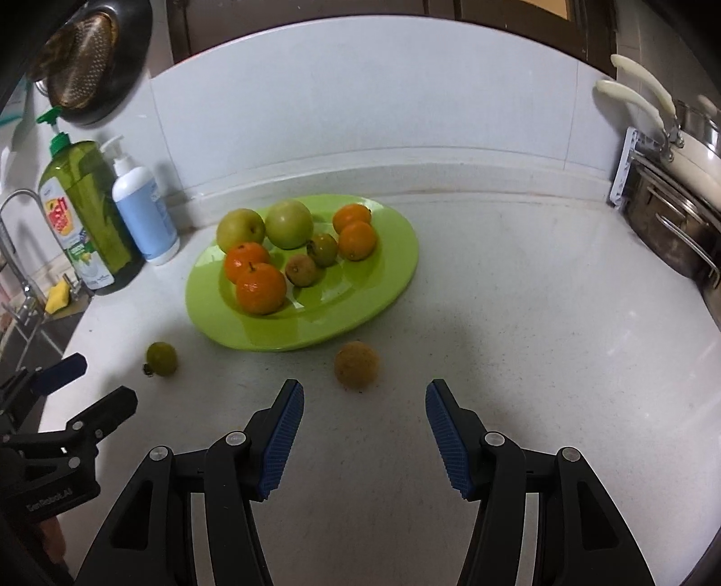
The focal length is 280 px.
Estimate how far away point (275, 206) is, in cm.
25.5
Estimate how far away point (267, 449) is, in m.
0.071
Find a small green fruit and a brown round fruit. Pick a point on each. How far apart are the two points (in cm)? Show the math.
Small green fruit: at (161, 357), depth ≈ 17.2 cm
Brown round fruit: at (356, 364), depth ≈ 15.9 cm
Gap across the image ≈ 15.3 cm
Depth gap = 17.2 - 15.9 = 1.3 cm
Total distance = √(gap across the image² + depth gap²) = √(15.3² + 1.3²) = 15.4 cm
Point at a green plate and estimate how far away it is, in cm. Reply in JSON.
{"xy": [397, 266], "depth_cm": 22.2}
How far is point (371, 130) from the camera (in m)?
0.296
